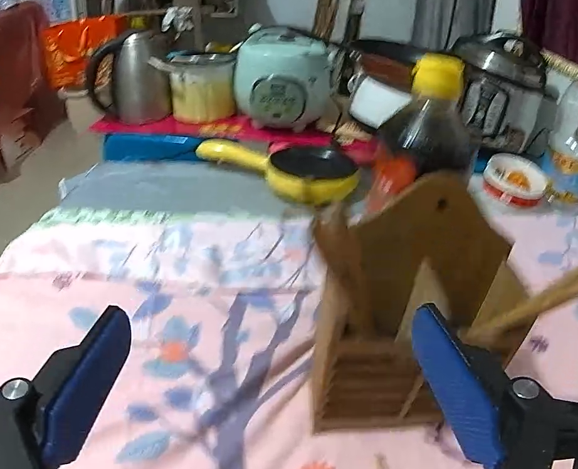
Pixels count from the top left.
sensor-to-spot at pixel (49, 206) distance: 52.3in
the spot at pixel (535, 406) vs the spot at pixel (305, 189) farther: the spot at pixel (305, 189)
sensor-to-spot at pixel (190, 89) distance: 31.6in
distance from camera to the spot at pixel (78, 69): 61.1in
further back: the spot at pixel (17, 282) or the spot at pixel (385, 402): the spot at pixel (17, 282)
